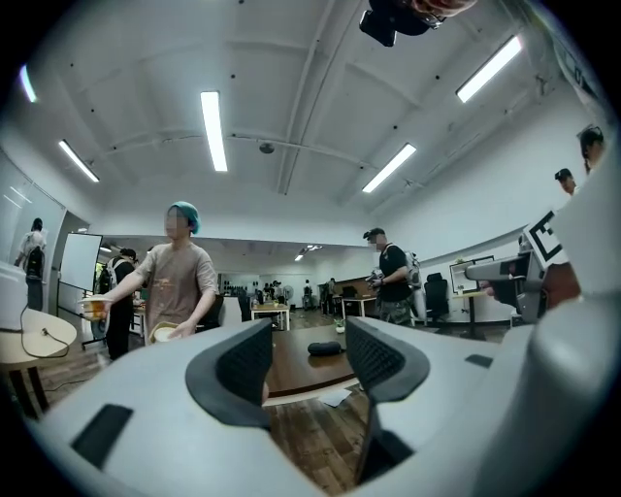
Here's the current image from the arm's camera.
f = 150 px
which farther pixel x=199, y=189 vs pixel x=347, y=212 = pixel x=347, y=212
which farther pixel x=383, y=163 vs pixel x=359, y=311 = pixel x=359, y=311
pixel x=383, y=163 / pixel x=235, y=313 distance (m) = 4.11
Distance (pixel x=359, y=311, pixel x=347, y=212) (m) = 3.54
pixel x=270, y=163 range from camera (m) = 2.73
